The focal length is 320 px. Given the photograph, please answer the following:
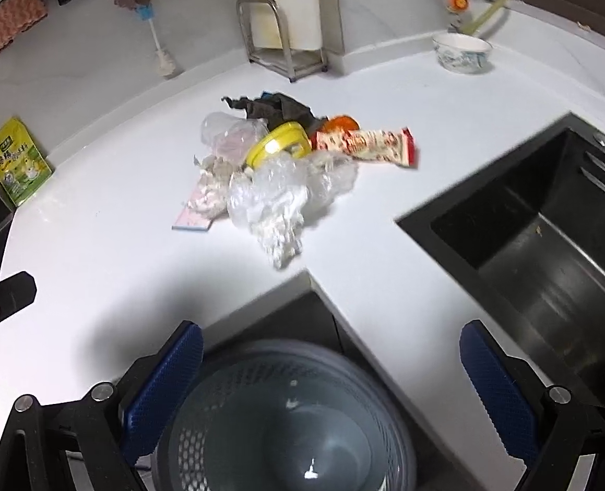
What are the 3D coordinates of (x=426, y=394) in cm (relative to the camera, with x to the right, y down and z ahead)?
(8.7, 10.8, 20.1)

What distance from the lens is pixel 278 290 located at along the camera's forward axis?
28.8 cm

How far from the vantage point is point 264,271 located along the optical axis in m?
0.29

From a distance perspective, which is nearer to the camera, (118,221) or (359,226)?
(359,226)

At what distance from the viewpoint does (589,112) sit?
1.232 ft

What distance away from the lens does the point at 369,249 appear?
0.29 metres

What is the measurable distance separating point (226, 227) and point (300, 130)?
129 millimetres

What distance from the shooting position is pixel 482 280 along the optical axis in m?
0.25

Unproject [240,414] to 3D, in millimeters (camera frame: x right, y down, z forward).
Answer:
(-92, 237, 405)

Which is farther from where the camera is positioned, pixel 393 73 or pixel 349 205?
pixel 393 73

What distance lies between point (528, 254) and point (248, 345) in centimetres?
47.7

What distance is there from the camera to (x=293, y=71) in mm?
525

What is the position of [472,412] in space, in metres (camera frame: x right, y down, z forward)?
(0.119, 0.121, 0.184)

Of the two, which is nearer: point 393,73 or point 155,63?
point 393,73

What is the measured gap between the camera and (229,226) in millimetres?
338

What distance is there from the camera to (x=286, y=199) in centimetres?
28.8

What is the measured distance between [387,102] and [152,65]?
20.16 inches

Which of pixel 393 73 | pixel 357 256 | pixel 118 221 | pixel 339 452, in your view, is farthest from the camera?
pixel 393 73

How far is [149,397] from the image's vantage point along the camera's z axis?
2.89 inches

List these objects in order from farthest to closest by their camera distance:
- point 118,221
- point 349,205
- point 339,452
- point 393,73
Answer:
1. point 393,73
2. point 339,452
3. point 118,221
4. point 349,205

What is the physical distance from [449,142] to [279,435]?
519 mm

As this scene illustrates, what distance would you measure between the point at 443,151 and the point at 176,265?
0.34 m

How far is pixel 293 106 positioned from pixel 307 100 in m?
0.13
